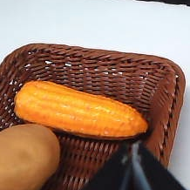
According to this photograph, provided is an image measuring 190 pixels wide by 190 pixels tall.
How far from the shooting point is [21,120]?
1.384 ft

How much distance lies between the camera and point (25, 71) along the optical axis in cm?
43.8

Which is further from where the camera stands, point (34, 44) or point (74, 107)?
point (34, 44)

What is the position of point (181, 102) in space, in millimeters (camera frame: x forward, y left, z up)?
(362, -81, -7)

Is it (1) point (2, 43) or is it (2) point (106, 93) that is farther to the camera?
(1) point (2, 43)

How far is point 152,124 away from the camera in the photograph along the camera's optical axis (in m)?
0.382

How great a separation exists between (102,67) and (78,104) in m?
0.061

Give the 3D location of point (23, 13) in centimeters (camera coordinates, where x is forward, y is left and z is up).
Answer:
(60.0, 10.6, 12.3)

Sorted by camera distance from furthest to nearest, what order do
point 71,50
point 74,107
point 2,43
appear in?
point 2,43 > point 71,50 > point 74,107

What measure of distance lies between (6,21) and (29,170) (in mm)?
321

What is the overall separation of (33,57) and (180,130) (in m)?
0.178

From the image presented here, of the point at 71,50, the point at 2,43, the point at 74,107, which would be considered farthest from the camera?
the point at 2,43

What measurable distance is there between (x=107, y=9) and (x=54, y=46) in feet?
0.578

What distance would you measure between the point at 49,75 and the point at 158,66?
0.413 feet

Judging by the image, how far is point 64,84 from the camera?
44.7 centimetres

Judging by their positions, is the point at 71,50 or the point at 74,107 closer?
the point at 74,107

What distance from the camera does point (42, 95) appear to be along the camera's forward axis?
38.9 centimetres

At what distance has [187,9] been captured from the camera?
1.831ft

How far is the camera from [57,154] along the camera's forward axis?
0.357 meters

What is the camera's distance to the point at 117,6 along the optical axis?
58.4cm

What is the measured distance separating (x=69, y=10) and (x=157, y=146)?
1.061 feet

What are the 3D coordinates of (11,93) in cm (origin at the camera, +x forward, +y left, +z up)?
(42.3, 8.7, 0.2)

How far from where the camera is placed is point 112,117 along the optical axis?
1.217 ft
